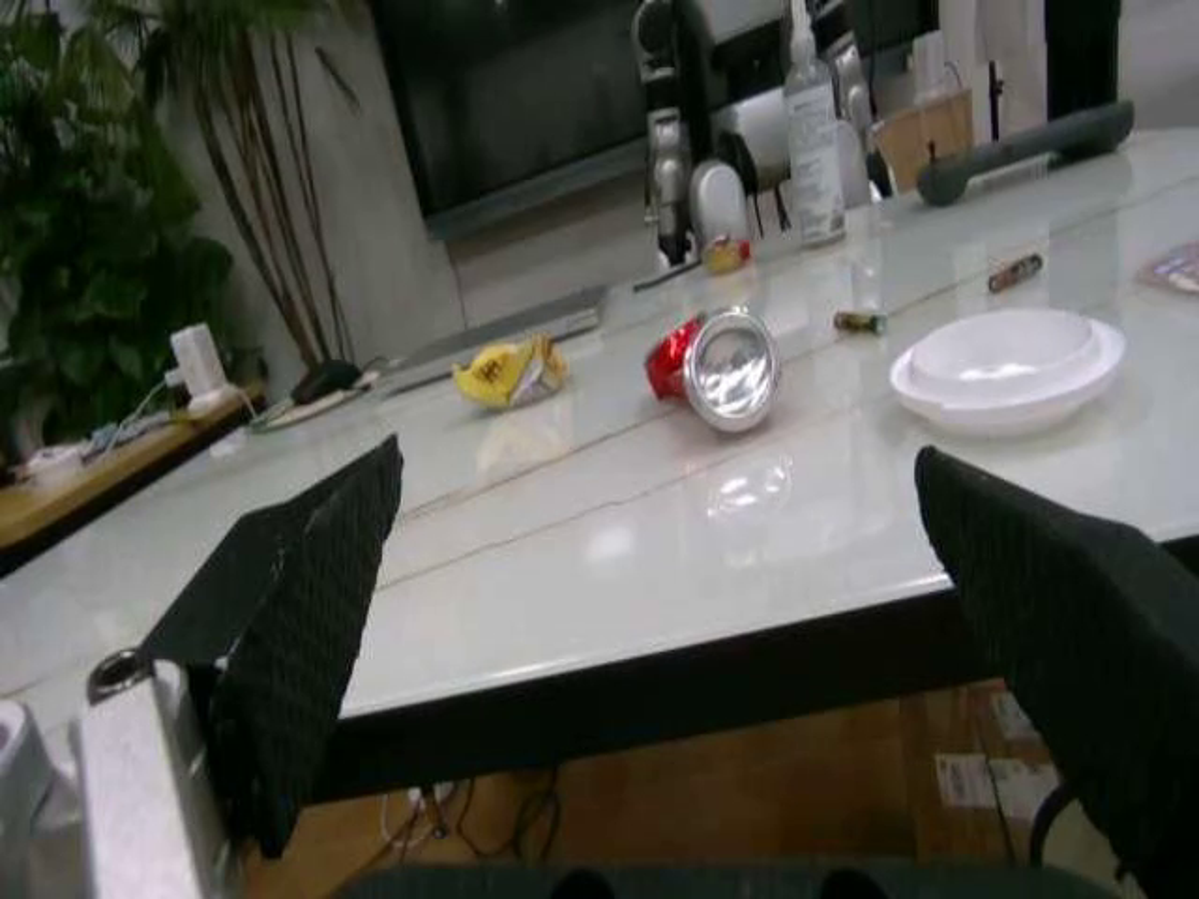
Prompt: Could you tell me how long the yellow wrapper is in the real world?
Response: 99 mm

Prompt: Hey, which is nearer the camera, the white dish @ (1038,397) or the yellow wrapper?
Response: The white dish

